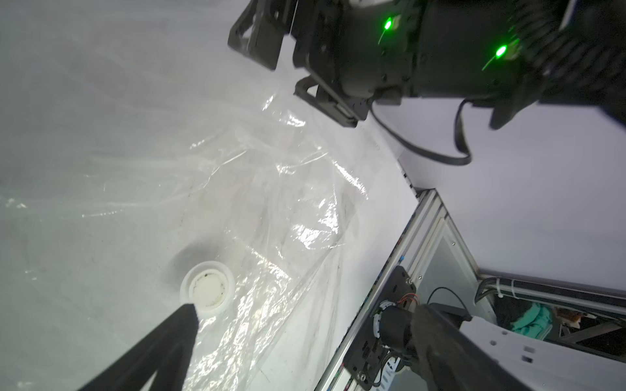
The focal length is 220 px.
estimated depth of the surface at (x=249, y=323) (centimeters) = 28.5
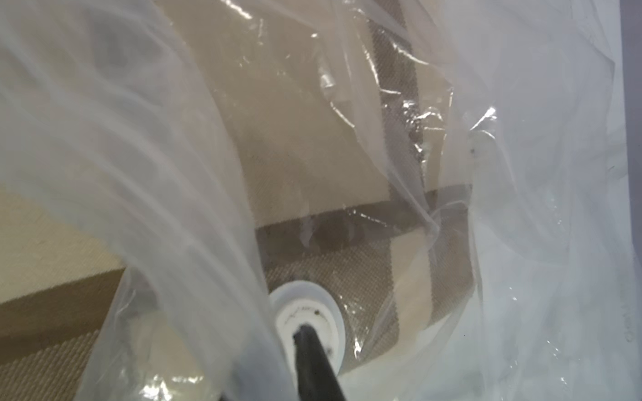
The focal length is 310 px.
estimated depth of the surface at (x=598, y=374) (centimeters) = 38.7
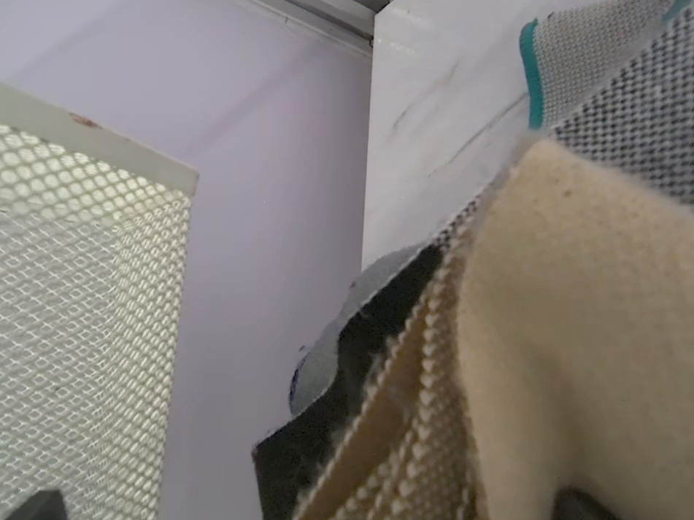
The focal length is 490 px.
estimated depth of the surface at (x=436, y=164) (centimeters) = 26.1
